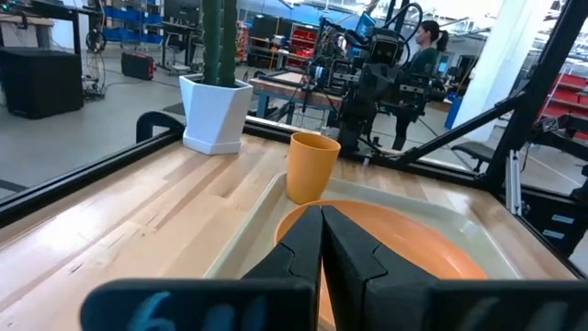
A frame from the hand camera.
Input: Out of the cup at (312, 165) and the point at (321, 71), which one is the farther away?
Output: The point at (321, 71).
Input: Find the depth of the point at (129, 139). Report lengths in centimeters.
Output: Around 280.7cm.
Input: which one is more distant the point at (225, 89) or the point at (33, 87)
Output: The point at (33, 87).
